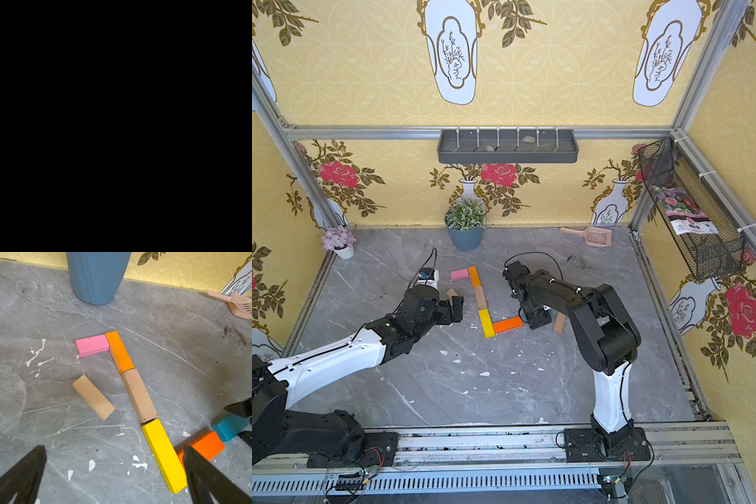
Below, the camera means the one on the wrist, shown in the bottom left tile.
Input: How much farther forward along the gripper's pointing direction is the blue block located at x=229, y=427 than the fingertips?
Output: 12.1 cm
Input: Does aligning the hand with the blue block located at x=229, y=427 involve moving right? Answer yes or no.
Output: Yes
